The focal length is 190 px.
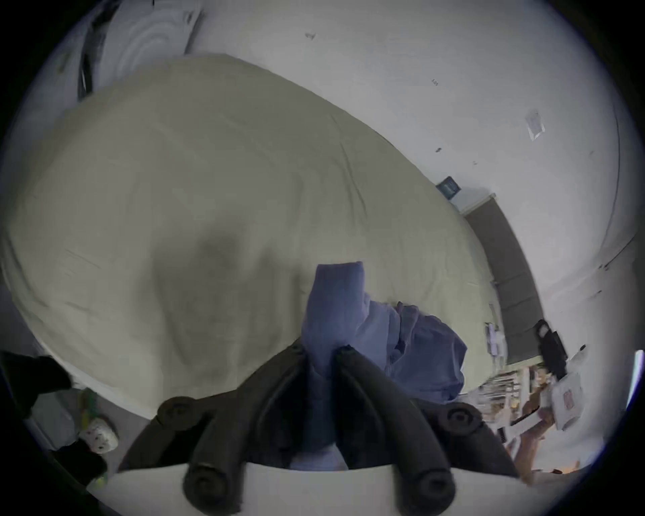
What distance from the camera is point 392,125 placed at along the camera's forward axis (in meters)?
0.87

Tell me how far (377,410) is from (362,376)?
2.0cm

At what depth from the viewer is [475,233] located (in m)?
1.08

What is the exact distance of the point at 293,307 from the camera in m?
0.22

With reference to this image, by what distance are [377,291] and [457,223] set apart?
951 mm

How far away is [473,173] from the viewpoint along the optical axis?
98.5 centimetres

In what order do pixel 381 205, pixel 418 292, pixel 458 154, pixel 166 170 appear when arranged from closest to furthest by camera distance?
pixel 166 170, pixel 418 292, pixel 381 205, pixel 458 154

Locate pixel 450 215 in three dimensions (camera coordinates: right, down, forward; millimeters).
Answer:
(715, -245, 897)

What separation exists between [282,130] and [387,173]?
14.99 inches

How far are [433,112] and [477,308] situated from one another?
1036 millimetres

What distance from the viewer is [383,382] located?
64 millimetres

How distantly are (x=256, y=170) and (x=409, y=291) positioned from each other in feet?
1.20

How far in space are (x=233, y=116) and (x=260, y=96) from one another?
0.20 metres

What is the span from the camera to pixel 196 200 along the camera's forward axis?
0.674ft

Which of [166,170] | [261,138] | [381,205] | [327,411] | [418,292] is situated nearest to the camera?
[327,411]

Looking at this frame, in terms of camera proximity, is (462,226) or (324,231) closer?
(324,231)

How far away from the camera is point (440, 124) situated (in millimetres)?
787

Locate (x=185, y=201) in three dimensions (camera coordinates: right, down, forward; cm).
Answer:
(-17.6, -7.4, 19.6)

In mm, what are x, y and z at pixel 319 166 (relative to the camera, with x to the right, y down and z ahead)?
(-8, -196, 373)

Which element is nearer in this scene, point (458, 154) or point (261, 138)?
point (261, 138)

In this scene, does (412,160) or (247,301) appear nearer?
(247,301)

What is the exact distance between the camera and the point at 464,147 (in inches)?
33.87

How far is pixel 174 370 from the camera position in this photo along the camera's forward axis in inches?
4.99
